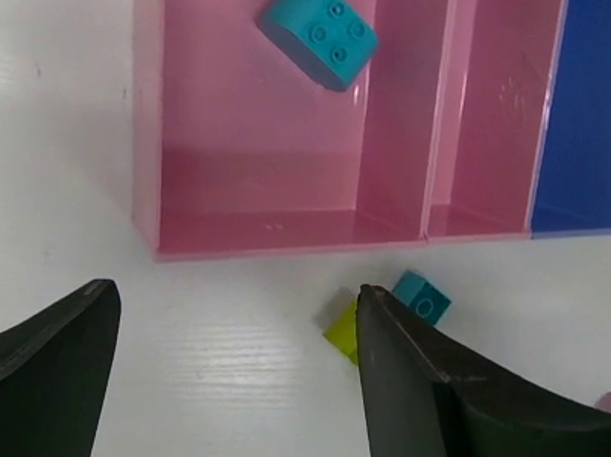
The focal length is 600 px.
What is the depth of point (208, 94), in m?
0.337
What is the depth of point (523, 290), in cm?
46.2
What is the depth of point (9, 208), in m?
0.316
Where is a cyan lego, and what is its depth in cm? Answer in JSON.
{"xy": [309, 22], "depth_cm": 30.7}
